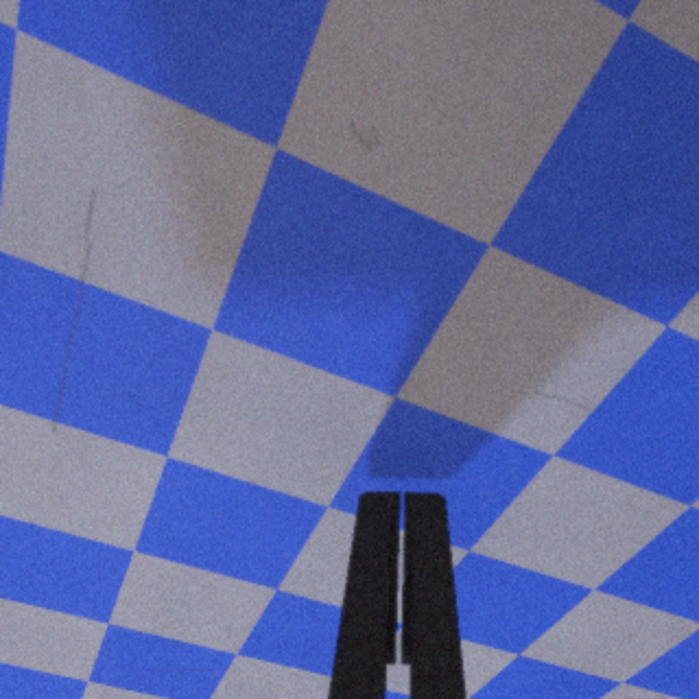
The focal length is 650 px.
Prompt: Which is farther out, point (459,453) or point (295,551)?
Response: point (295,551)

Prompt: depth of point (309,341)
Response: approx. 4.7 inches

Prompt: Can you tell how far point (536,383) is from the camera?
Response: approx. 4.7 inches

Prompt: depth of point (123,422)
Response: approx. 5.3 inches

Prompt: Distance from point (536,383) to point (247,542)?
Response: approx. 3.1 inches

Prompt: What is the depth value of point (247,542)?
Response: approx. 6.1 inches

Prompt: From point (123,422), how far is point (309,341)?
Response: approx. 1.7 inches

